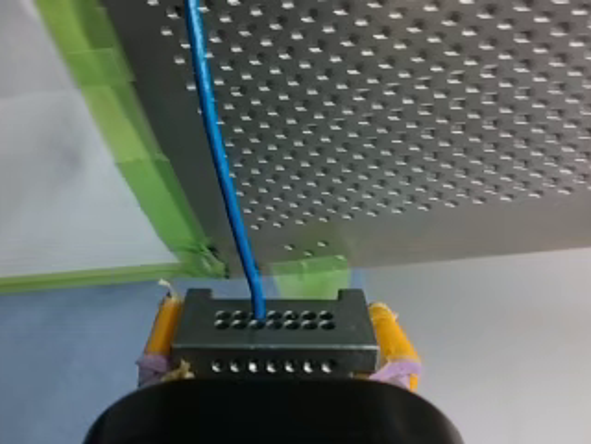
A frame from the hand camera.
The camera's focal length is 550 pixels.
<question>What's farther from the viewpoint: the point at x=588, y=230 or the point at x=468, y=56?</question>
<answer>The point at x=588, y=230 is more distant.</answer>
<question>What's the depth to the tabletop at pixel x=473, y=139?</question>
<answer>About 0.397 metres.</answer>
<question>What is the distance between the camera and the point at x=394, y=117?</question>
<answer>I'd say 0.390 metres.</answer>
<question>Checking: how far is the point at x=372, y=115 from my camera right now?</question>
<answer>It's about 0.392 metres away.</answer>
<question>Who's closer to the camera, the point at x=348, y=121 or the point at x=444, y=346?</question>
<answer>The point at x=348, y=121 is closer to the camera.</answer>
<question>How far is the point at x=482, y=110 from where the picture was taken?</question>
<answer>I'd estimate 0.379 metres.</answer>
